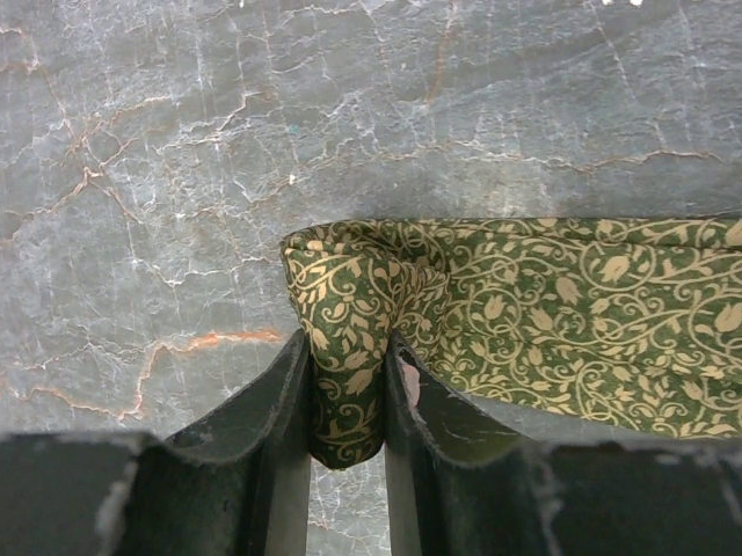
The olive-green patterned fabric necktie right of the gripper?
Yes.
